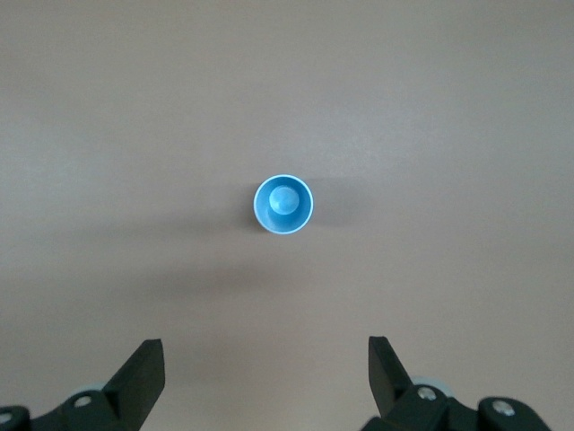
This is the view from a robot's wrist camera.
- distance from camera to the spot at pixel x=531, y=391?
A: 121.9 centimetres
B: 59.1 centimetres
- B
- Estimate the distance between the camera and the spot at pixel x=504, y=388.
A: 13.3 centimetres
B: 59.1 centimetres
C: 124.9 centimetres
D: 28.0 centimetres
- B
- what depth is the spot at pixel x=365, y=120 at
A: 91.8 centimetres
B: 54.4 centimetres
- B
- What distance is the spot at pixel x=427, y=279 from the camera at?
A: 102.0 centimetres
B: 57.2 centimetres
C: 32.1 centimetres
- B
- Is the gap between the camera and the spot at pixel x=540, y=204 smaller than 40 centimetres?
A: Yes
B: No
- B
